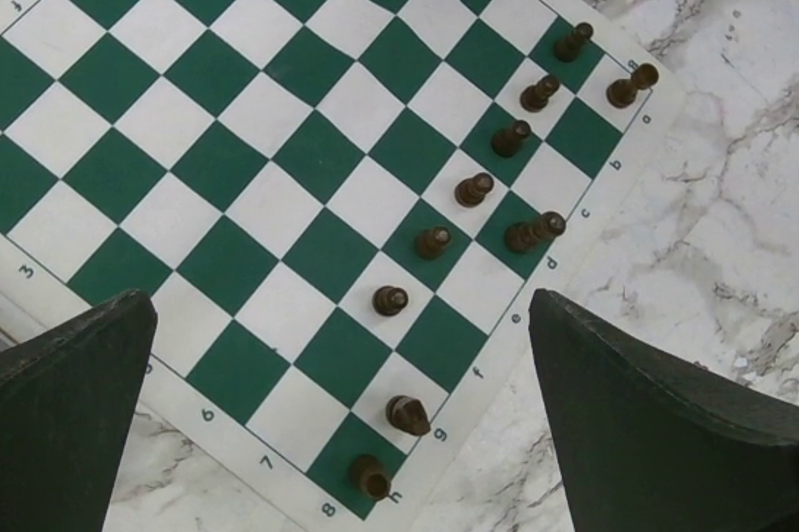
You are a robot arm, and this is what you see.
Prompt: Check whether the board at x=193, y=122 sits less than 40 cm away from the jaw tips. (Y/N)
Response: Y.

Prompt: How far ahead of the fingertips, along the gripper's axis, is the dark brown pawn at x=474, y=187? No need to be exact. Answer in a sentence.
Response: The forward distance from the fingertips along the gripper's pointing direction to the dark brown pawn at x=474, y=187 is 14 cm.

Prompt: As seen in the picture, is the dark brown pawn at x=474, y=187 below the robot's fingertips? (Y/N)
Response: N.

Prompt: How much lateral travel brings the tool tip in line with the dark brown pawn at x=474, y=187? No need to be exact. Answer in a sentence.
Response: The side offset from the fingertips to the dark brown pawn at x=474, y=187 works out to 6 cm right.

